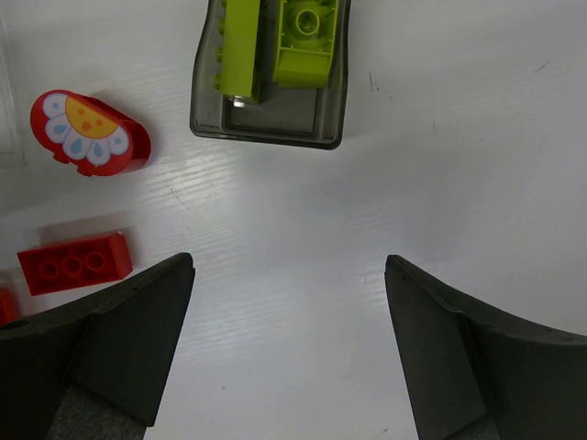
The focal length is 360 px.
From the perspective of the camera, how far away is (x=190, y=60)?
240 mm

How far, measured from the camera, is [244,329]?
27.9cm

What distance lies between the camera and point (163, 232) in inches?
10.28

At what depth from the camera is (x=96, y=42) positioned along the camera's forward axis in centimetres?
23.5

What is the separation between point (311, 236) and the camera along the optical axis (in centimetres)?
26.7

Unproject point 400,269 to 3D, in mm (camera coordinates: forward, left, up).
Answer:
(127, -35, -19)

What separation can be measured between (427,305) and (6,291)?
0.295m

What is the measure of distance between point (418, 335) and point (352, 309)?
17.7 centimetres

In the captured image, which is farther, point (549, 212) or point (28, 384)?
point (549, 212)

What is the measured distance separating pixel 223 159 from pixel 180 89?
0.055 meters

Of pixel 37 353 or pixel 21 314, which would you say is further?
pixel 21 314

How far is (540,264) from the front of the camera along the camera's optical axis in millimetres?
281

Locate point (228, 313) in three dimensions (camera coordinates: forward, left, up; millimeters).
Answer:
(275, 56, -74)

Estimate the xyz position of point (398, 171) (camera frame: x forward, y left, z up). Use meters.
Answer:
(0.262, -0.070, 0.033)

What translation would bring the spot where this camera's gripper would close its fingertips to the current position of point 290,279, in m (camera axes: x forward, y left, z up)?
(0.124, 0.003, -0.028)

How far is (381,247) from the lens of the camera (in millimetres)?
272

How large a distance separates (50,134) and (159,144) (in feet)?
0.205

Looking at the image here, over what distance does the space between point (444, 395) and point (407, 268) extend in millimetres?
46

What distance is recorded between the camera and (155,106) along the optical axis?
24.4 cm

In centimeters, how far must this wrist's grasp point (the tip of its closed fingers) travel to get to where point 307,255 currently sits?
12.1

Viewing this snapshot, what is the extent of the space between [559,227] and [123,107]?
334mm

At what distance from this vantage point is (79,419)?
0.077 metres

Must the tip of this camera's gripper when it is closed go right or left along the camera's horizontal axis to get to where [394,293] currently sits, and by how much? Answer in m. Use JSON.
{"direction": "right", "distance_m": 0.041}

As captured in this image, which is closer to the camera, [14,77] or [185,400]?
[14,77]

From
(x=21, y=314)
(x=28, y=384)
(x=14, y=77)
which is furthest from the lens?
(x=21, y=314)

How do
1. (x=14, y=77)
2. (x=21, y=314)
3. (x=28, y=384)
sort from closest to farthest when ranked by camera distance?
(x=28, y=384) → (x=14, y=77) → (x=21, y=314)

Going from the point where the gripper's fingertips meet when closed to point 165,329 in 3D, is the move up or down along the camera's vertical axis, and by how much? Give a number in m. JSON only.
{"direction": "down", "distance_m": 0.019}
